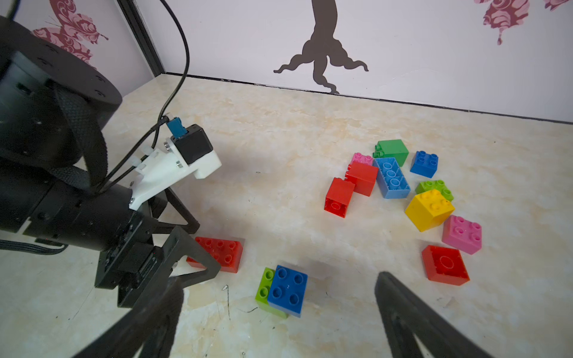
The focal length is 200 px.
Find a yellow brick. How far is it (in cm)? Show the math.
Position in the image: (428, 210)
Endpoints: (417, 195), (440, 223)
Apparent size = sqrt((440 - 417)^2 + (223 - 195)^2) = 36 px
True size ≈ 4.6 cm
Distance from the camera = focal length * true size / apparent size = 200 * 4.6 / 36 = 25.6 cm
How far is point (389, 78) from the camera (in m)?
0.492
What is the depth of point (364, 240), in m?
0.273
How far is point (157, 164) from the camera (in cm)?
19.7
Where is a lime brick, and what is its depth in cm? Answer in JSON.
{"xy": [432, 184], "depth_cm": 29.3}
